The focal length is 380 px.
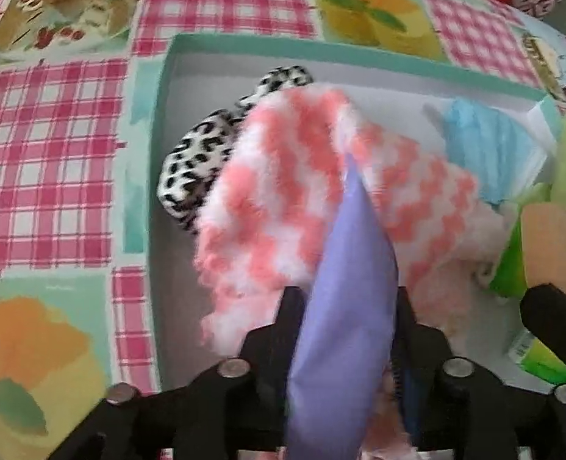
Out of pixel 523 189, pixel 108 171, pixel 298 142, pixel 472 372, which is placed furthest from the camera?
pixel 523 189

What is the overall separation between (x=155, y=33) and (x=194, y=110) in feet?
0.23

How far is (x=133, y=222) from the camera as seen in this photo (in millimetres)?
165

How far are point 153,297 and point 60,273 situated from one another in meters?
0.06

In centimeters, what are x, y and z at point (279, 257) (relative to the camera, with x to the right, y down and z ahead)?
(-0.1, 0.9, 12.2)

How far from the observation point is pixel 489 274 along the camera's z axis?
0.17 meters

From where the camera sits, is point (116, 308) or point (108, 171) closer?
point (116, 308)

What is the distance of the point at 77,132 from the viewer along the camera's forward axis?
17.3cm

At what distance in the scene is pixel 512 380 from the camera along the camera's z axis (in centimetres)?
17.2

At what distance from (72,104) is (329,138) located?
0.492 ft

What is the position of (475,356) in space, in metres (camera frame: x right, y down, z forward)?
(0.100, 0.070, 0.173)

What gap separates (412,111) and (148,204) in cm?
17.6

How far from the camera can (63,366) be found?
0.443 ft

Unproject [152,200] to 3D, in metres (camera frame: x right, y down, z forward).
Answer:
(-0.052, -0.011, 0.143)

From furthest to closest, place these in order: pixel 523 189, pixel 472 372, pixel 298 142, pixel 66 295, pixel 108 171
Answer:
pixel 523 189 → pixel 108 171 → pixel 66 295 → pixel 298 142 → pixel 472 372

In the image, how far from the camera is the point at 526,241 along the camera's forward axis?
4.72 inches

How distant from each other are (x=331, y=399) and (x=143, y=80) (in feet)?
0.63

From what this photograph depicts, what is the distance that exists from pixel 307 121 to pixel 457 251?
0.273 ft

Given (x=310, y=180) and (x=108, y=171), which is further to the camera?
(x=108, y=171)

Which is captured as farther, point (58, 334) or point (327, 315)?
point (58, 334)

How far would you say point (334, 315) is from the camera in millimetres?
81

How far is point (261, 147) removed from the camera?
0.380ft

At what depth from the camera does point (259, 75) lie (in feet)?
0.67
